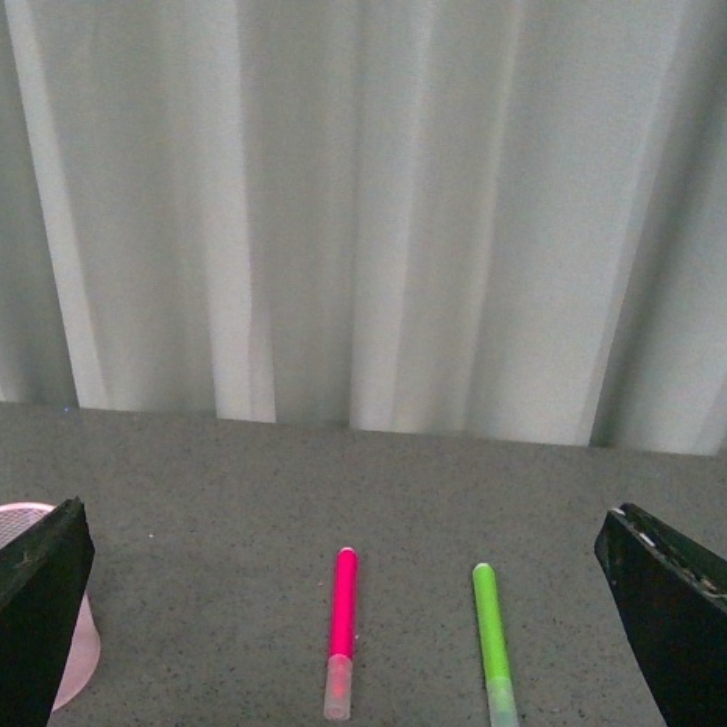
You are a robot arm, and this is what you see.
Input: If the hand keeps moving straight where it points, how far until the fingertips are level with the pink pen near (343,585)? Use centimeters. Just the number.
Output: 23.3
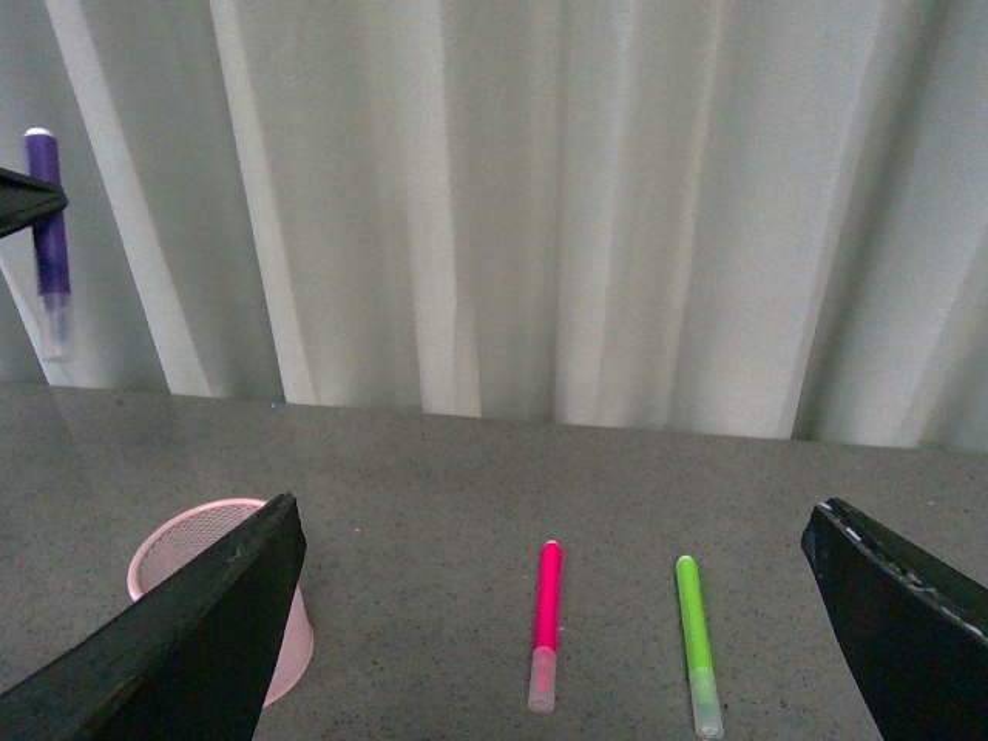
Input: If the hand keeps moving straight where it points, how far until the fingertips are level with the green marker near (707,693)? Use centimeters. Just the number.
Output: 14.5
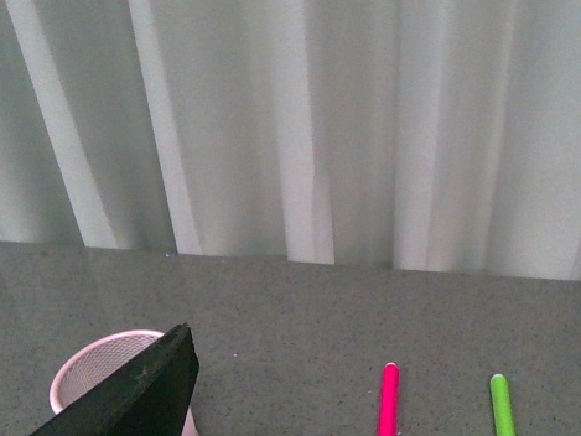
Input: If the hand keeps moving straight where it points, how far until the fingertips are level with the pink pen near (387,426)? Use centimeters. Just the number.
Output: 20.1
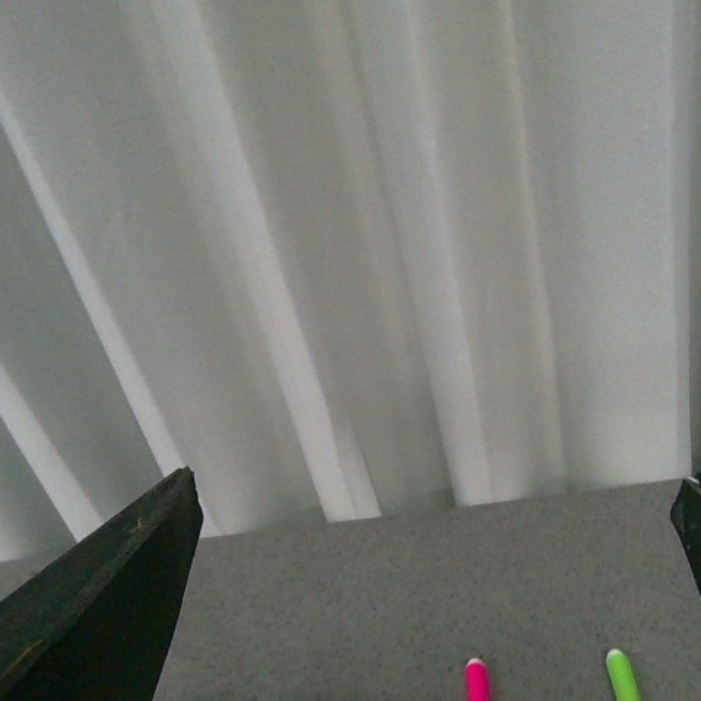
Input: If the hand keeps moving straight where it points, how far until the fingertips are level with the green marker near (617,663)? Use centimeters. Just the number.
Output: 16.4
